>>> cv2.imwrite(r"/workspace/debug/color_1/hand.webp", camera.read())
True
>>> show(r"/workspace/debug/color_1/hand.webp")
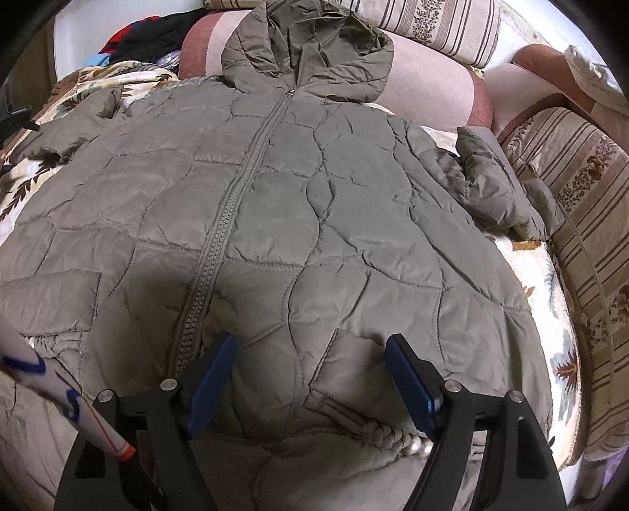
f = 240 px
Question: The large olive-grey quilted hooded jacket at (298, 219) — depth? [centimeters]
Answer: 15.9

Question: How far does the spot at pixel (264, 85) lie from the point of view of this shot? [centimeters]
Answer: 27.4

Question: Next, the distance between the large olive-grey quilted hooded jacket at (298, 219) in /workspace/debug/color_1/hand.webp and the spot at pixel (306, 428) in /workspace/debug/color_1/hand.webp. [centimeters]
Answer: 12.5

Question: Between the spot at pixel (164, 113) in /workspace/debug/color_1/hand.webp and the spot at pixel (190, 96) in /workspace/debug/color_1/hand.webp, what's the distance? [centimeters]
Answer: 5.9

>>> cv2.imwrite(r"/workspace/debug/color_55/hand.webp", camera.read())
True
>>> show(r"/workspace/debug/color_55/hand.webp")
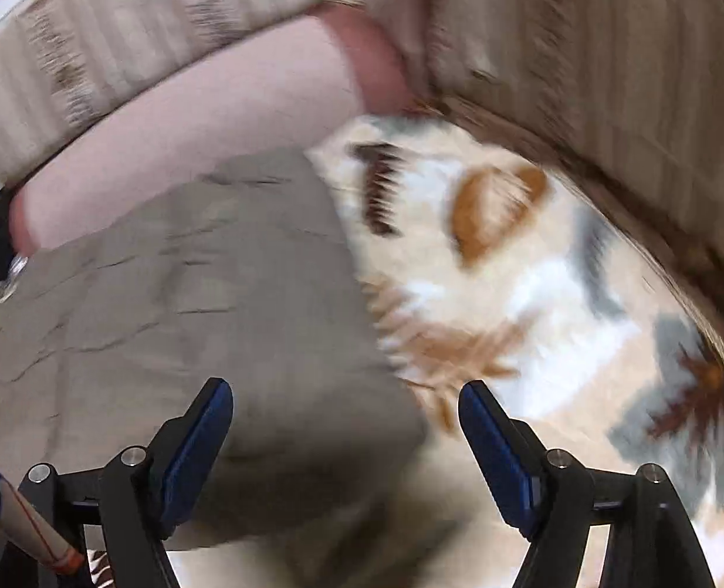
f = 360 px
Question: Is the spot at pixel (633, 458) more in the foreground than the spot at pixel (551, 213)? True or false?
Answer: True

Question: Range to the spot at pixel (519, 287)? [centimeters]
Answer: 26.4

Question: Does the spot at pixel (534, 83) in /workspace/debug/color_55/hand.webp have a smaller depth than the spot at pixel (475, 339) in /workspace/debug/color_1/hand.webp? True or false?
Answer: False

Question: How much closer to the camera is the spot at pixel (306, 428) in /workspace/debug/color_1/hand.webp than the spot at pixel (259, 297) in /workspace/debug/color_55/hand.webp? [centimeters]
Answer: 10.8

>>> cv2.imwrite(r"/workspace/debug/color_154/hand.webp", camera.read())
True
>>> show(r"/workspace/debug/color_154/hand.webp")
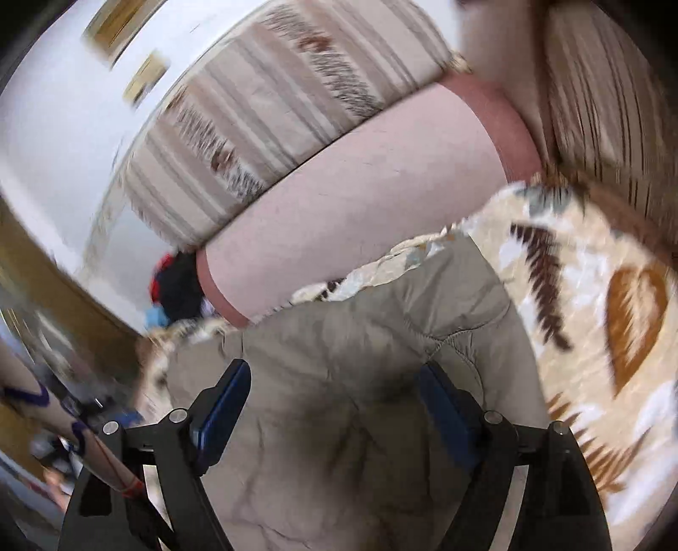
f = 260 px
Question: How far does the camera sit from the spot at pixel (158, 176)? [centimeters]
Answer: 43.5

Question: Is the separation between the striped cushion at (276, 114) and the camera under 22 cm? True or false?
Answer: False

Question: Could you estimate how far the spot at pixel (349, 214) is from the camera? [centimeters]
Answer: 42.3

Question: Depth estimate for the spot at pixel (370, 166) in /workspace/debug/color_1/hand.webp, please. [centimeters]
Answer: 22.2

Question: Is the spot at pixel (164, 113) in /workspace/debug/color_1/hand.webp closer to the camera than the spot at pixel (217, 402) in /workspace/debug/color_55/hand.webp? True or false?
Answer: False

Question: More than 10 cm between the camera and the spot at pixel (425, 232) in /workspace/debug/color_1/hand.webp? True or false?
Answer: True

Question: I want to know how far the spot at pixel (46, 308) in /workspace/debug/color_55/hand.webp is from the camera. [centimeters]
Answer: 20.7

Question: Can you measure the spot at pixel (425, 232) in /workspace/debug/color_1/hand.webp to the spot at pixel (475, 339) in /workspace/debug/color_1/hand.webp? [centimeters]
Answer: 9.4

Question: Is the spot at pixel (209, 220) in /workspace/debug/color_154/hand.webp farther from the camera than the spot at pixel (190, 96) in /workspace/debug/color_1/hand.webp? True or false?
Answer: True

